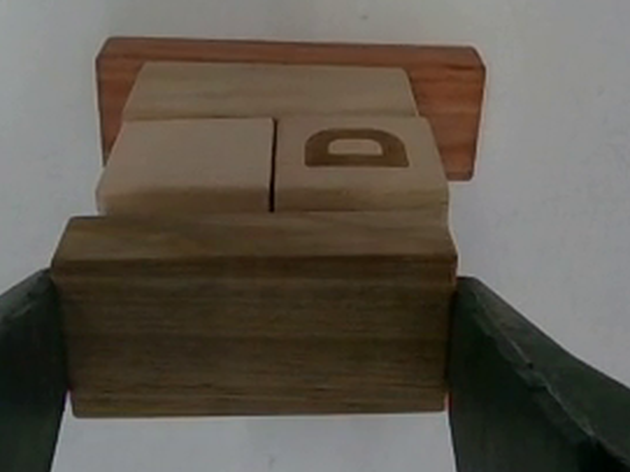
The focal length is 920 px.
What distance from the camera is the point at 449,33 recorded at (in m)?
0.217

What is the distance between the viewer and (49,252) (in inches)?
9.72

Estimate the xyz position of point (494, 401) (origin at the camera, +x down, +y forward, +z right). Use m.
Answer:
(0.019, 0.110, 0.021)

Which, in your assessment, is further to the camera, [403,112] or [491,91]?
[491,91]

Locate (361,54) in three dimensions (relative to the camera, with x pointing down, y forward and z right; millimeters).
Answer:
(-43, 213, 11)

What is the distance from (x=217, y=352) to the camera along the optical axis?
0.142m

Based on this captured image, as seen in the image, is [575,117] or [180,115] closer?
[180,115]

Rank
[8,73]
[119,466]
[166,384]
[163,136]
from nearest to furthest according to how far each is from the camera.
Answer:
[166,384], [163,136], [8,73], [119,466]

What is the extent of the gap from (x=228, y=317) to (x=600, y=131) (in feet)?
0.429

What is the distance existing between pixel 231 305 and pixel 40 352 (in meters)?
0.028

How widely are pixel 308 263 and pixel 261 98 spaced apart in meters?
0.060

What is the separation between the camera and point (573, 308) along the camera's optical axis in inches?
10.20

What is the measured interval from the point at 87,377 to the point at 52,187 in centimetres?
10.6

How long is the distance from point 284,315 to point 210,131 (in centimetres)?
4.9

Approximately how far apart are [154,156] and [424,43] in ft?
0.274

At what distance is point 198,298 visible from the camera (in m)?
0.138

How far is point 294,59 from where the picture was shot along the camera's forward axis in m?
0.212

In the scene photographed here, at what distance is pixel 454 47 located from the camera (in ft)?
0.714

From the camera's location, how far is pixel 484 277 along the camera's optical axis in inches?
9.98

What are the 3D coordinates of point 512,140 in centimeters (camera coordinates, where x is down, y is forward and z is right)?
(-2.4, 23.2, 5.0)

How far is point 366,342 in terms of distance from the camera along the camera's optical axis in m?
0.142

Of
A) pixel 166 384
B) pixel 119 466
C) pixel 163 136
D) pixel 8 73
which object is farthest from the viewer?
pixel 119 466
